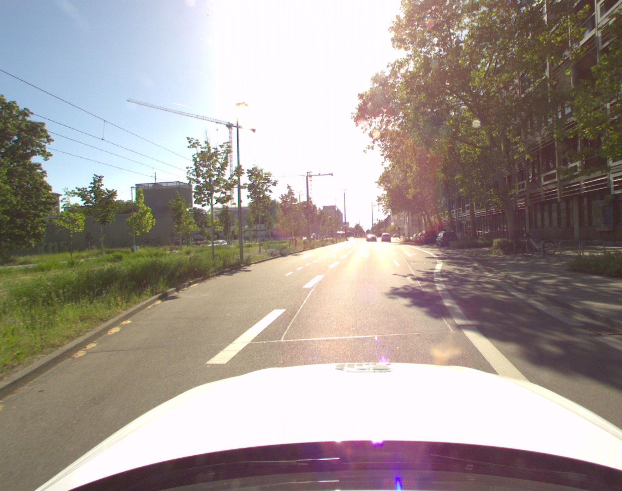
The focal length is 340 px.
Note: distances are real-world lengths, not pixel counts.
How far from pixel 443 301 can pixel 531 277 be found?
4363 millimetres

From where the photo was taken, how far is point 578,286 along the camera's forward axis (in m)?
7.50

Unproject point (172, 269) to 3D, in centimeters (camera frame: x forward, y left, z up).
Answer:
(1222, 448, -76)

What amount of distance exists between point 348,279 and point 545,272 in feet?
21.1

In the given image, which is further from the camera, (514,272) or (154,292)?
(514,272)

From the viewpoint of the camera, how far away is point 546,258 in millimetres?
14227

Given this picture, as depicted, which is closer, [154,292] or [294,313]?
[294,313]

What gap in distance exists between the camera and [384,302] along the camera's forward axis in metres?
7.43

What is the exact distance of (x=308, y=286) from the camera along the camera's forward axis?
10.3m

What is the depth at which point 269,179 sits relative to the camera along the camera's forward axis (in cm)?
2310

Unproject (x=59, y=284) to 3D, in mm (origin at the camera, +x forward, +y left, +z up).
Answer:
(8753, 5641, -861)

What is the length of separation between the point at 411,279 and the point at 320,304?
4.44 m

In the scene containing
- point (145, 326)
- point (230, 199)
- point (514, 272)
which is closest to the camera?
point (145, 326)

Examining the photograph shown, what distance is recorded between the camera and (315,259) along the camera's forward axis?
20.3 meters

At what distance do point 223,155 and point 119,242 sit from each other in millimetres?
49289

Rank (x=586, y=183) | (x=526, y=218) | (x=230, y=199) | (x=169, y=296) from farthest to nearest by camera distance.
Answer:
(x=526, y=218)
(x=586, y=183)
(x=230, y=199)
(x=169, y=296)

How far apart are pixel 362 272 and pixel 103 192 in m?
20.4

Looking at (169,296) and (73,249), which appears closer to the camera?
(169,296)

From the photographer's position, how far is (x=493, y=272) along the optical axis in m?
11.9

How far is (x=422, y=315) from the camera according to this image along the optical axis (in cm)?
604

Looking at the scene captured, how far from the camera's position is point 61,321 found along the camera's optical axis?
590cm

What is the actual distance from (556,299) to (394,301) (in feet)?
11.4

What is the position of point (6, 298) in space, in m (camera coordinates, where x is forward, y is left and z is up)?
(8.97, 6.84, -1.17)
